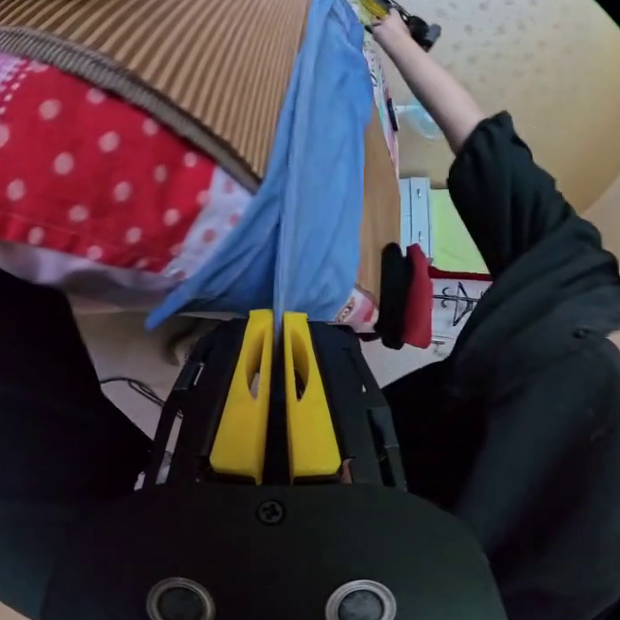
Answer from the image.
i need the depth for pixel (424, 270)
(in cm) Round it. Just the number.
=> 80
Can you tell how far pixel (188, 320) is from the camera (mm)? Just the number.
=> 839
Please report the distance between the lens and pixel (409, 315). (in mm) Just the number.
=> 809
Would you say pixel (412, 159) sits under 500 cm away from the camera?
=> yep
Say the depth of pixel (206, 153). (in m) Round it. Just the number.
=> 0.11
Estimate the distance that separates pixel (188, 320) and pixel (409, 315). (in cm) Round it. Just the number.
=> 78
